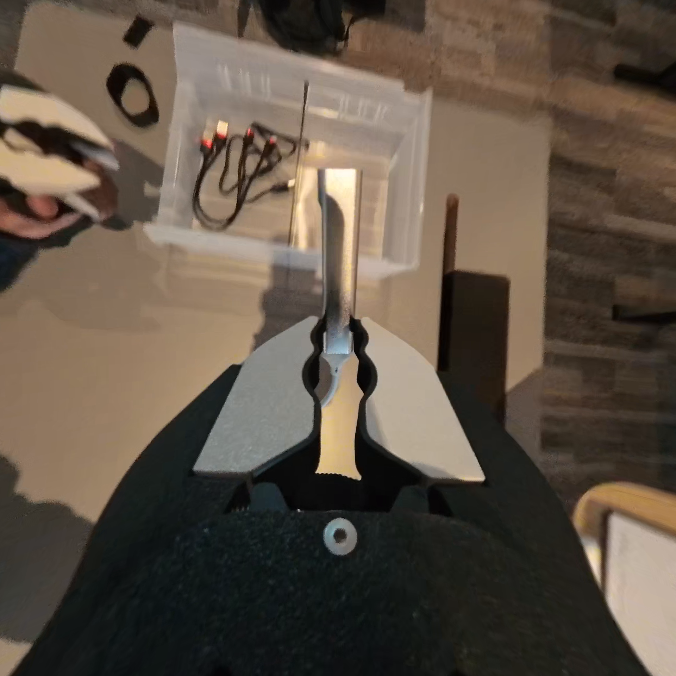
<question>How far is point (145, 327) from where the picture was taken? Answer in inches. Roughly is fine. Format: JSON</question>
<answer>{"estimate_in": 14}</answer>
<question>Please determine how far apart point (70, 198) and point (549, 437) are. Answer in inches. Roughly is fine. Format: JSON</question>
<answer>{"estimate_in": 67}</answer>
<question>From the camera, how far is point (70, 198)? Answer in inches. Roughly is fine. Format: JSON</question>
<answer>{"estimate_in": 9}</answer>
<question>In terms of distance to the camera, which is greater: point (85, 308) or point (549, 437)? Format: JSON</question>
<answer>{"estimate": "point (549, 437)"}</answer>
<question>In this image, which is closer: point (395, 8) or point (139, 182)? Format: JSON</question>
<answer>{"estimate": "point (139, 182)"}</answer>
